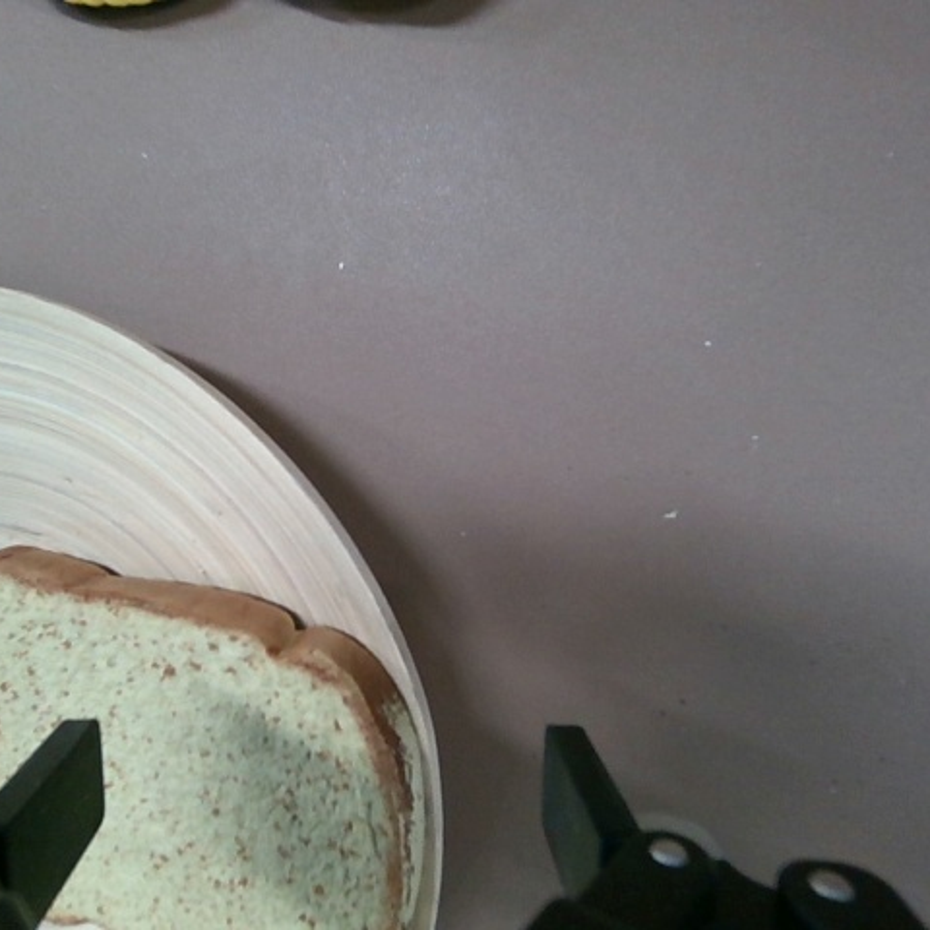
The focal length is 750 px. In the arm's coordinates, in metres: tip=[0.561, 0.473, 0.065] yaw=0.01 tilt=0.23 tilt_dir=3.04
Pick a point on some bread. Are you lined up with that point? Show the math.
Bread: at (264, 754)
Where the gripper would land: (342, 721)
Error right in the image ≈ -0.022 m
Error up in the image ≈ -0.013 m
Image right, in the arm's axes = (cos(yaw), sin(yaw)) = (cos(0.01), sin(0.01)) = (1.000, 0.010)
Image up, in the arm's axes = (-sin(yaw), cos(yaw)) = (-0.010, 1.000)
Move = error right · image right + error up · image up = -0.022 · (1.000, 0.010) + (-0.013) · (-0.010, 1.000) = (-0.022, -0.013) m
New position = tip + move = (0.561, 0.473) + (-0.022, -0.013) = (0.539, 0.460) m
Distance to move = √((-0.022)² + (-0.013)²) = 0.026 m
Lined up (within 0.02 m)? 0.026 ≥ 0.02, so no
